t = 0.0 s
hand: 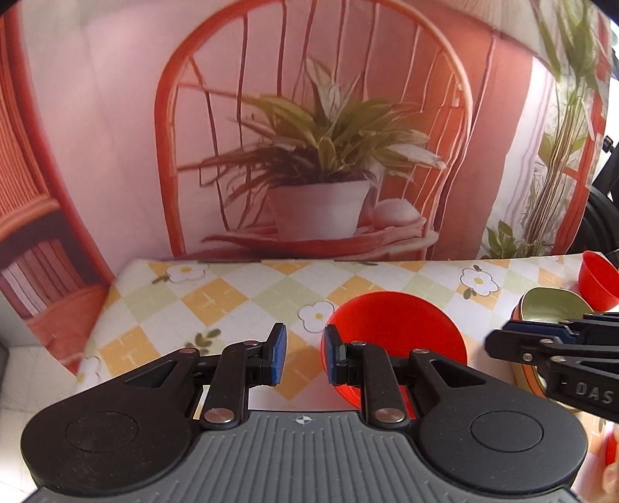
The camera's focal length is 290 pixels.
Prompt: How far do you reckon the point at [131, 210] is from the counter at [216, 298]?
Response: Close to 16.1 cm.

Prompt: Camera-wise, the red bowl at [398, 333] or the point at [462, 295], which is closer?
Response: Pretty sure it's the red bowl at [398, 333].

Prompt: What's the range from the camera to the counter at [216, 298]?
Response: About 30.8 cm.

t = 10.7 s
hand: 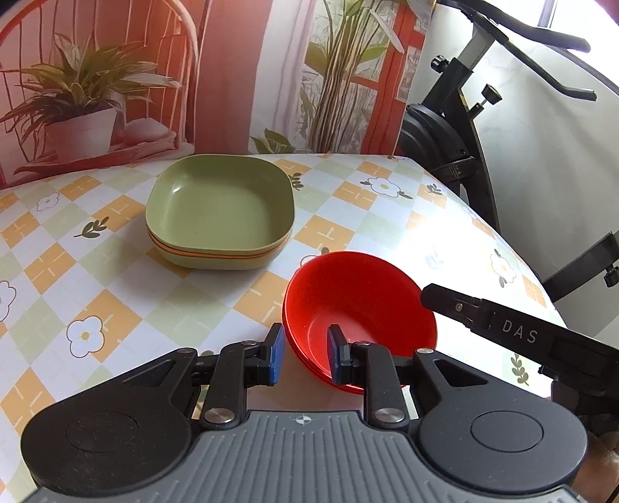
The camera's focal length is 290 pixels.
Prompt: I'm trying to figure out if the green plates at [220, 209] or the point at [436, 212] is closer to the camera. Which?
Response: The green plates at [220, 209] sits closer.

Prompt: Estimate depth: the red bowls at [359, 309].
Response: 23.2 cm, roughly.

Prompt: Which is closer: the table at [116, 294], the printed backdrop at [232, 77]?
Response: The nearer one is the table.

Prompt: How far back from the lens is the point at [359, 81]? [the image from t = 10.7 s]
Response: Estimated at 54.2 cm.

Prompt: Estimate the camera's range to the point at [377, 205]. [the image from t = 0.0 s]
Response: Its depth is about 41.2 cm.

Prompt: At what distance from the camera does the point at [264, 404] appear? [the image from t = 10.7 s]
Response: Roughly 19.6 cm.

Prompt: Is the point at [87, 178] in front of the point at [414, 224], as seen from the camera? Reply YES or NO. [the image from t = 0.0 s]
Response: YES

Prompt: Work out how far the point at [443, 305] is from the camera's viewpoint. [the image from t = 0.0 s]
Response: Estimated at 30.1 cm.

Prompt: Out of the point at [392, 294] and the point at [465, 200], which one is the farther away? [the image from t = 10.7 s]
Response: The point at [465, 200], by depth.

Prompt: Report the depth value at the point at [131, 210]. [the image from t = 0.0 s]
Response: 31.6 cm, roughly.

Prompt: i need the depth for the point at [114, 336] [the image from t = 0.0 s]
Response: Depth: 25.8 cm.

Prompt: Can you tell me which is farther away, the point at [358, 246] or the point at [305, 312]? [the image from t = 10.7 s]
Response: The more distant is the point at [358, 246].

